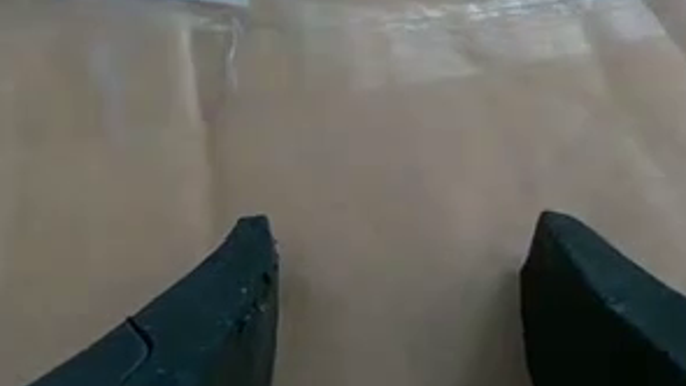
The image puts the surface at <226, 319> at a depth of 7.6 centimetres.
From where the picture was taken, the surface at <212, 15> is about 14.3 centimetres away.
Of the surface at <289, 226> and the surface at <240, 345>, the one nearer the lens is the surface at <240, 345>.
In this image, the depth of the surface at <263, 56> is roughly 13.7 centimetres.
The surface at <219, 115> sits 13.2 centimetres from the camera.
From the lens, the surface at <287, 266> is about 11.8 centimetres away.
